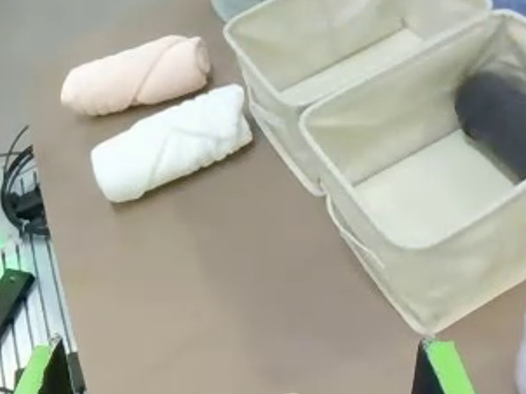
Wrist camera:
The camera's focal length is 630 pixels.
Which way, right or left, is the wrong direction to pan the camera to centre the dark grey roll at (504, 119)?
left
If I nudge the dark grey roll at (504, 119) away from the white roll at (187, 136), which way does it travel in the photo, right or left?
right
